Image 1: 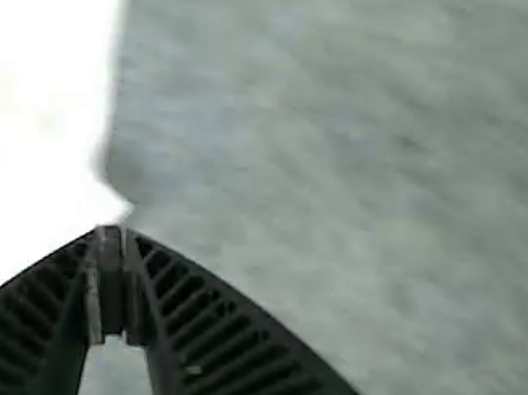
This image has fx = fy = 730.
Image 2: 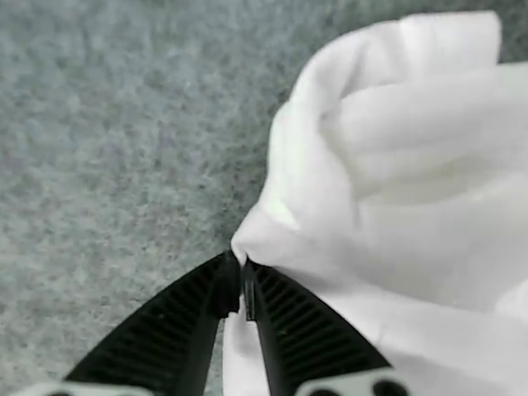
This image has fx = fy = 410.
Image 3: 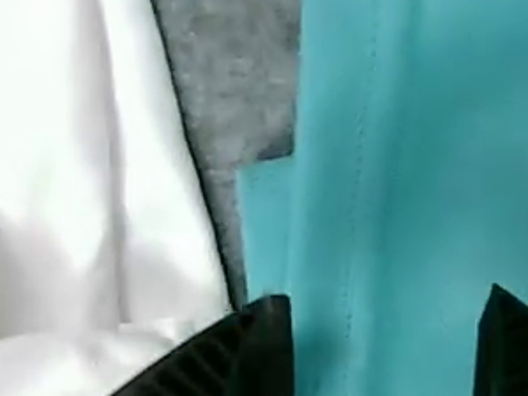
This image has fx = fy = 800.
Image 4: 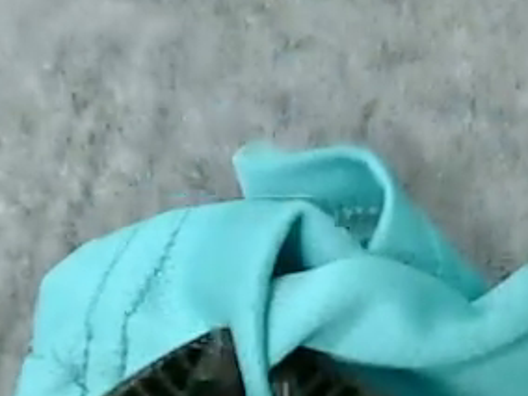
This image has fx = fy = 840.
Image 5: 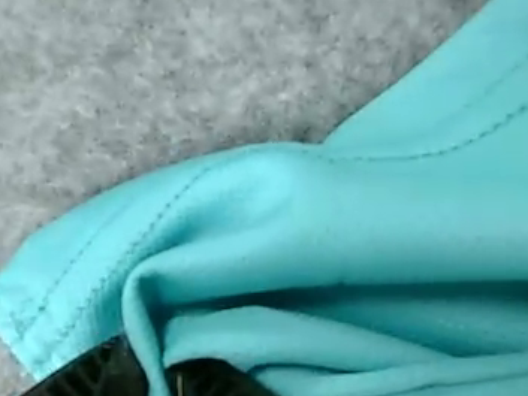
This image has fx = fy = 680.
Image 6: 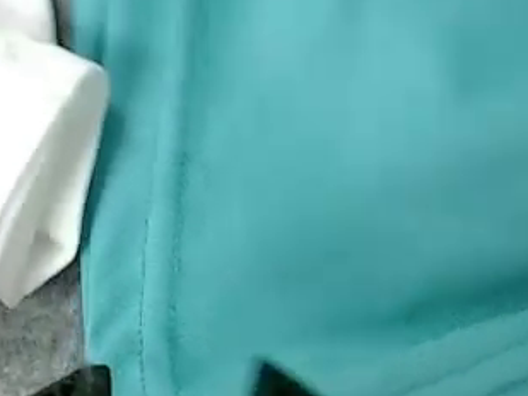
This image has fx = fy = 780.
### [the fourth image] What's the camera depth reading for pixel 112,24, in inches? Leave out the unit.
6.8

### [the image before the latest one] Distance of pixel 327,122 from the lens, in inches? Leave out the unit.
5.3

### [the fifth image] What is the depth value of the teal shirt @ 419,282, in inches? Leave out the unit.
5.0

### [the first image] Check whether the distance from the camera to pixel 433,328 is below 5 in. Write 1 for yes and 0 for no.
0

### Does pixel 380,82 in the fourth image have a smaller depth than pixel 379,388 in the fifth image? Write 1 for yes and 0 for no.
0

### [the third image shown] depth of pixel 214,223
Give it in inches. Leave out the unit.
6.1

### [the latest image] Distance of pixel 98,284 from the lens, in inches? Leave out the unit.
6.7

